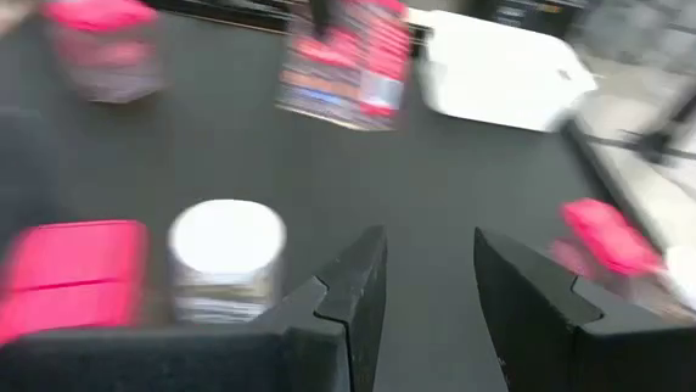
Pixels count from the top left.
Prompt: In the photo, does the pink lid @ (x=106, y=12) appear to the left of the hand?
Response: Yes

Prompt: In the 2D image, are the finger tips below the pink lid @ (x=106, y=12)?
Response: Yes.

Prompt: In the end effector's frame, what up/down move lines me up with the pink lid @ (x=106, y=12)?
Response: Up 6.8 cm.

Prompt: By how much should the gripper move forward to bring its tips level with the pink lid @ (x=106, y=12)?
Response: Roughly 28.0 cm.

